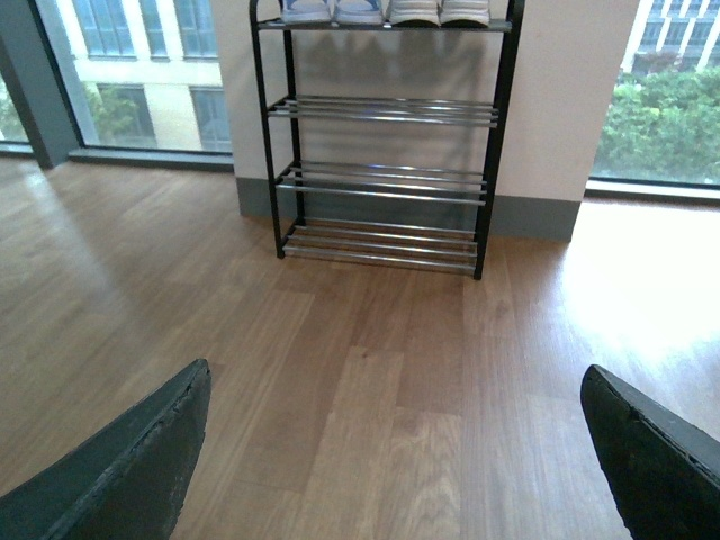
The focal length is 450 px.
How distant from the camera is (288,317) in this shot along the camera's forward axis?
3.074 feet

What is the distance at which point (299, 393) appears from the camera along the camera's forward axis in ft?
2.503

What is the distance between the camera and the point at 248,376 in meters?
0.796

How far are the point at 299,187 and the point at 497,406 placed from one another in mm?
841

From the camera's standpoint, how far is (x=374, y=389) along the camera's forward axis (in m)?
0.766

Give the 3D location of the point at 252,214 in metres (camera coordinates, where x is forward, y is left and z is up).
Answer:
(1.405, 0.338, 0.191)

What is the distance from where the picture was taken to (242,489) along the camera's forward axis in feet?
2.022

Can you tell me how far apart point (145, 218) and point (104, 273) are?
0.315 metres

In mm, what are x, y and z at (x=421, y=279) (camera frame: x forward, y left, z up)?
(1060, -144, -10)

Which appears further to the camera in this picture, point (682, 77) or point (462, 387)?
point (682, 77)

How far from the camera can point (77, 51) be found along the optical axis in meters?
1.700

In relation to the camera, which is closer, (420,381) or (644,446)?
(644,446)

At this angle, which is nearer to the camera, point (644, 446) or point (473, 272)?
point (644, 446)

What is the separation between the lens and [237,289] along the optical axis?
3.357ft

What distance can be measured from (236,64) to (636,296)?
114.9cm

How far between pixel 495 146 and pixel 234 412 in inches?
29.80

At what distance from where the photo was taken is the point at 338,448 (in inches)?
26.44
